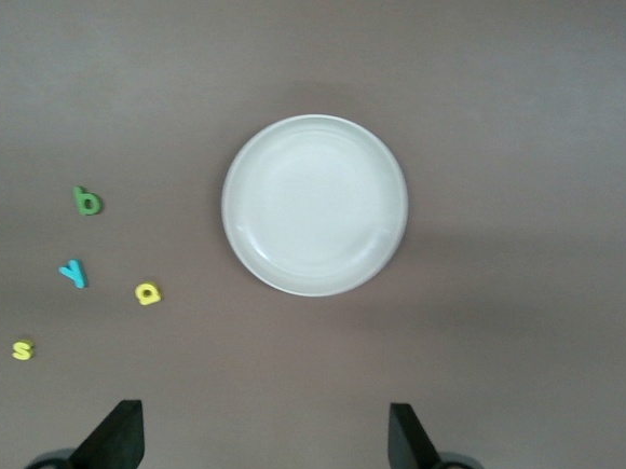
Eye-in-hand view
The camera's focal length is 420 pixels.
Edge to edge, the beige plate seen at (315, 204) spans 20.2cm.
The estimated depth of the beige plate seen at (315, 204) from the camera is 47.2cm.
